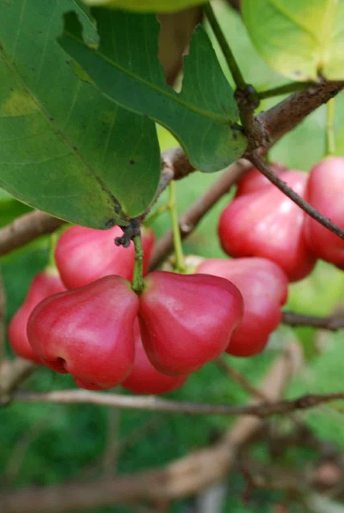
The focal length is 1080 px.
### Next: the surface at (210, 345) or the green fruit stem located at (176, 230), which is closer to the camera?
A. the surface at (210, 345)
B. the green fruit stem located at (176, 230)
A. the surface at (210, 345)

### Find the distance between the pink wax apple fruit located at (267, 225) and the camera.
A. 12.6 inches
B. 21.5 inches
B. 21.5 inches

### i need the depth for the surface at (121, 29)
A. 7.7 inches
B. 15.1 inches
B. 15.1 inches

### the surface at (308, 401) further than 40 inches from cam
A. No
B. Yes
A. No

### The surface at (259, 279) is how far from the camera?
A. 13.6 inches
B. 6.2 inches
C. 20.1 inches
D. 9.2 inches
C. 20.1 inches

